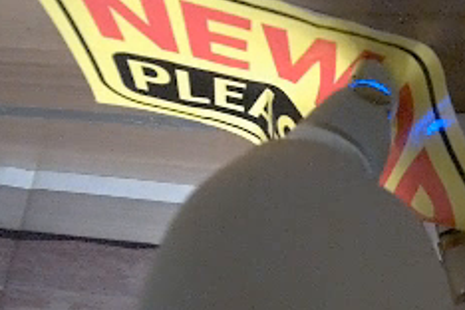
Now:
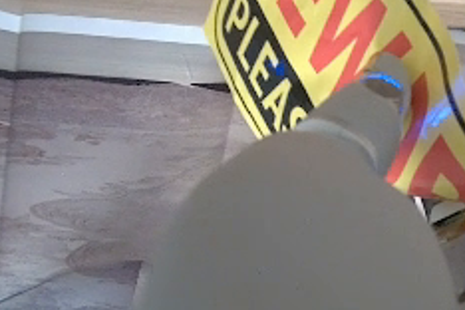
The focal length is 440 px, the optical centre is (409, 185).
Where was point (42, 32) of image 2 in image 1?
[54, 191]
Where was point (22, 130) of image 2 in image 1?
[15, 296]
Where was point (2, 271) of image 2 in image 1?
out of view
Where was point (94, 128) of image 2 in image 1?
[92, 296]
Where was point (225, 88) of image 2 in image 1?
hidden
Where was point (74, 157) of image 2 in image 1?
out of view
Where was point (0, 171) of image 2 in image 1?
out of view
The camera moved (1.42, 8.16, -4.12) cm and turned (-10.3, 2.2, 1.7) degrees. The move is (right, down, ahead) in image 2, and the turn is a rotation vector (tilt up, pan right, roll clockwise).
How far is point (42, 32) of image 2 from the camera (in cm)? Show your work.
Same point in image 1: (54, 191)
Lens distortion: small, but non-square pixels can throw off triangulation
Estimated depth ≈ 43.7 cm
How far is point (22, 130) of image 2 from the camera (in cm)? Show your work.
Same point in image 1: (15, 296)
Lens distortion: small, but non-square pixels can throw off triangulation
Estimated depth ≈ 43.6 cm
